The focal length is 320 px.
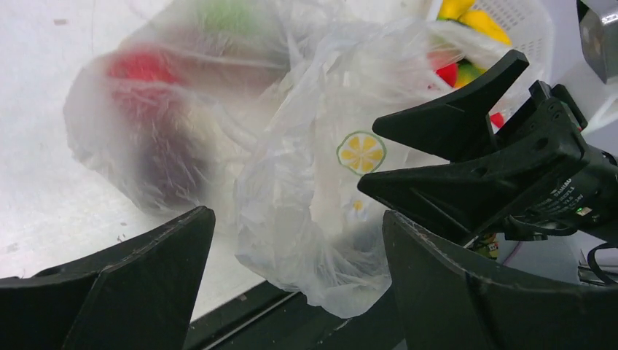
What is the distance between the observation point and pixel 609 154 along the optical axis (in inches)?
8.13

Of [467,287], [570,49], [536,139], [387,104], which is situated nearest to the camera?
[467,287]

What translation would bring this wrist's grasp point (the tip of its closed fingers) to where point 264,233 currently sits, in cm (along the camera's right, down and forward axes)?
(-2.2, 1.8, 5.1)

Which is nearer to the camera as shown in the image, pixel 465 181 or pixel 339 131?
pixel 465 181

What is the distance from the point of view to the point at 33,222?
28.8cm

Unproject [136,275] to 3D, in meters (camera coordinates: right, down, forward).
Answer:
(-0.046, 0.026, 0.084)

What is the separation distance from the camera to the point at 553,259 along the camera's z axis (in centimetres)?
62.5

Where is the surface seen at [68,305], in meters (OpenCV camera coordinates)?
(-0.046, 0.024, 0.060)

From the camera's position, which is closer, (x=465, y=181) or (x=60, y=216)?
(x=465, y=181)

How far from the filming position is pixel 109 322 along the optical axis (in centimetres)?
7.3

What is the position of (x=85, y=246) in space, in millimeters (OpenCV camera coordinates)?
(-215, 65, 302)

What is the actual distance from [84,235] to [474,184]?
1.117ft

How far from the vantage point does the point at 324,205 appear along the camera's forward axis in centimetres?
39.0

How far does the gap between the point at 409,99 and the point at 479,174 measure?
0.796 feet

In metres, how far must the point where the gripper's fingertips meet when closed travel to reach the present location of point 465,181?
0.106

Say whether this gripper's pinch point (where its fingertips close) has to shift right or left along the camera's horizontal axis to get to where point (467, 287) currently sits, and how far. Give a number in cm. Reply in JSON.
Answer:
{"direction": "right", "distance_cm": 4.0}

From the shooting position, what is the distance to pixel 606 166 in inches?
7.69

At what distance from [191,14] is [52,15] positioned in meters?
0.141

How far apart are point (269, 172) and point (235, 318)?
0.753 ft

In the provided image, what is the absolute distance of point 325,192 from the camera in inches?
15.51

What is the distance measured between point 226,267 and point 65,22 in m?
0.313

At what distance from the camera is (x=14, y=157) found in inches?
11.48

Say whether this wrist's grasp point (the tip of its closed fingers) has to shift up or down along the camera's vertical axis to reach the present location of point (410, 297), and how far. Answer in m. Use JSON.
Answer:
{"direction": "down", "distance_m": 0.024}

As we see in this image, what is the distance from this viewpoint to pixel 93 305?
0.222ft

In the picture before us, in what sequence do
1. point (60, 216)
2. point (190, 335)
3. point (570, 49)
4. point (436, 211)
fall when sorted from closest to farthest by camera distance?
point (436, 211) < point (60, 216) < point (190, 335) < point (570, 49)

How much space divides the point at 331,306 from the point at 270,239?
6.1cm

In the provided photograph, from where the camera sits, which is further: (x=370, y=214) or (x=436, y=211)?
(x=370, y=214)
